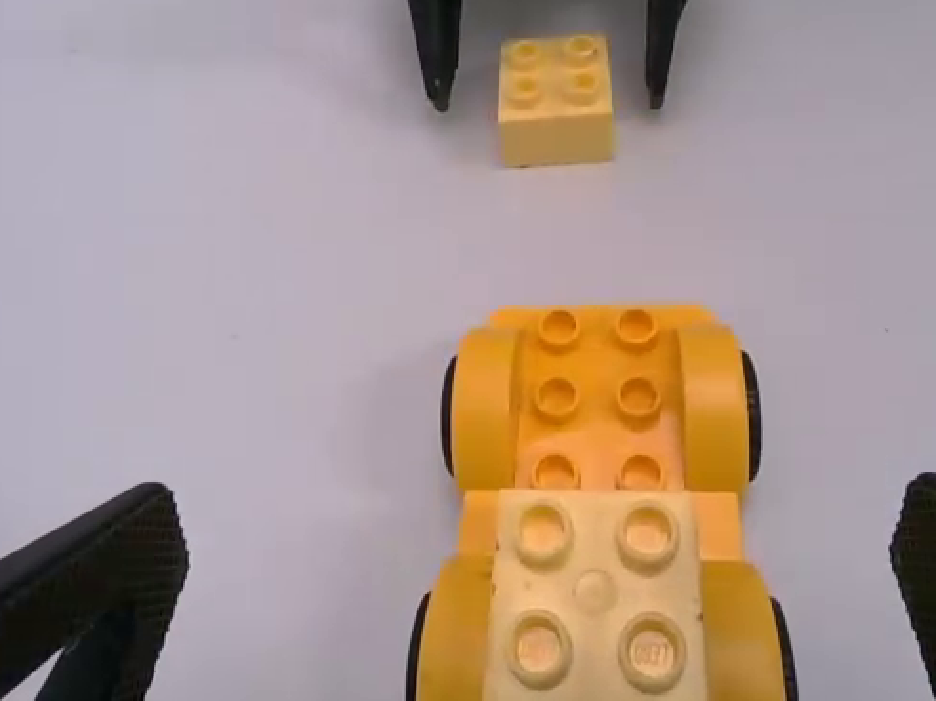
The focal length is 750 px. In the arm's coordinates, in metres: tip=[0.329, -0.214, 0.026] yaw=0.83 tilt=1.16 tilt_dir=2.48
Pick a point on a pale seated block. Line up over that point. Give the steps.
Pale seated block: at (595, 642)
Spot straight below the gripper: (564, 572)
Offset right in the picture ≈ 0.004 m
Offset up in the picture ≈ -0.009 m
Picture right, in the arm's axes = (cos(yaw), sin(yaw)) = (cos(0.83), sin(0.83)) = (0.675, 0.738)
Picture up, in the arm's axes = (-sin(yaw), cos(yaw)) = (-0.738, 0.675)
Move = offset right * picture right + offset up * picture up = 0.004 * (0.675, 0.738) + (-0.009) * (-0.738, 0.675) = (0.009, -0.003) m
New position = tip + move = (0.329, -0.214) + (0.009, -0.003) = (0.338, -0.217) m
Length of the move = sqrt(0.009^2 + (-0.003)^2) = 0.009 m
Lined up to begin with (within 0.02 m)? 0.009 < 0.02, so yes
